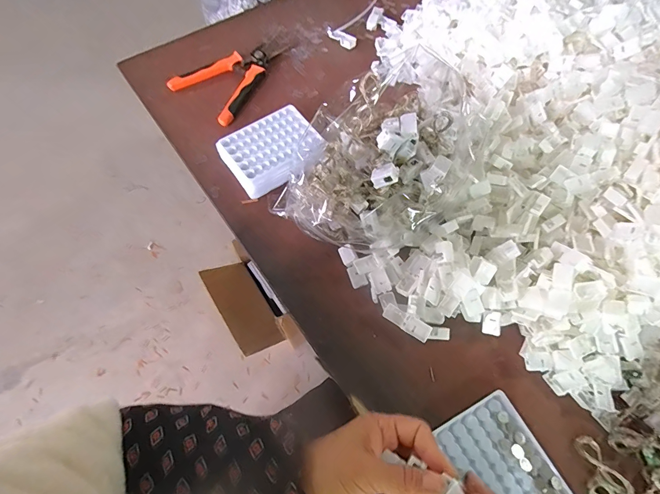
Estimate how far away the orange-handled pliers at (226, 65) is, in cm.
58.3
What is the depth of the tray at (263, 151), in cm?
49.9
